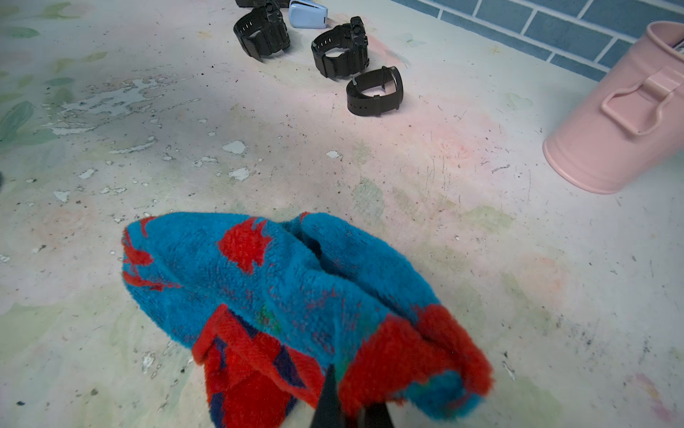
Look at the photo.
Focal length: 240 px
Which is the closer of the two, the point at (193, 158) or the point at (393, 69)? point at (193, 158)
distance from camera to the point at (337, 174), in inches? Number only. 9.6
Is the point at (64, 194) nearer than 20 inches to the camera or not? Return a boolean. true
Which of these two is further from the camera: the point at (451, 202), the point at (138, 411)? point at (451, 202)
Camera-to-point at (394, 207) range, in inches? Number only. 9.1
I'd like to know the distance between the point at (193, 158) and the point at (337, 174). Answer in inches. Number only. 5.6
